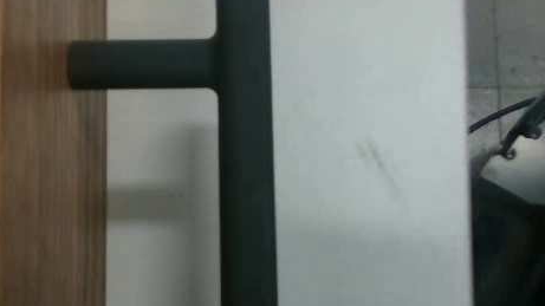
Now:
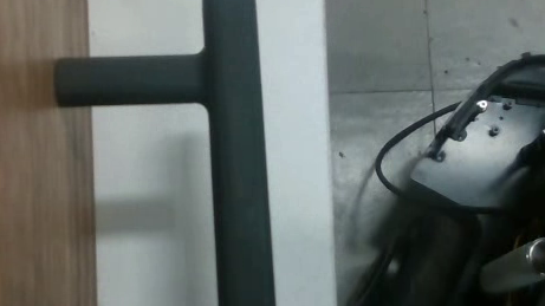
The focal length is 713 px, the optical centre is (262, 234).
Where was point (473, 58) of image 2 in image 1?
[541, 57]
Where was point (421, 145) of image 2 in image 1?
[486, 143]
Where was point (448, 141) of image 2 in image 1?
[519, 139]
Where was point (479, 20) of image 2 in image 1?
out of view
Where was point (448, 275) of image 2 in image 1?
[517, 275]
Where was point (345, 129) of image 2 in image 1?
hidden
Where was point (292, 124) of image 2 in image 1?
[428, 110]
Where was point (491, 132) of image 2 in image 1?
out of view
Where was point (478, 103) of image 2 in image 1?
out of view
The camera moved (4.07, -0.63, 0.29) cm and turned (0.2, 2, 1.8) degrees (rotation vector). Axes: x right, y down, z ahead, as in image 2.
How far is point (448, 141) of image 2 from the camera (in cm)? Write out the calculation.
In image 1: (519, 139)
Lens distortion: small
Corrected for the turn = (519, 139) rotated by (-0.2, -2, -1.8) degrees = (488, 135)
Parallax in x = 488 − 448 = 40 px
Pixels from centre = 488 − 262 = 226 px
Depth = (focal length × move right − pixels from centre × move ahead) ÷ parallax = (713 × 4.07 − 226 × 0.29) ÷ 40 = (2901.91 − 65.54) ÷ 40 = 2836.37 ÷ 40 = 70.9 cm
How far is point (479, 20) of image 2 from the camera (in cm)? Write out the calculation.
In image 1: out of view, so can't triangulate
Depth by eye ≈ 88.8 cm
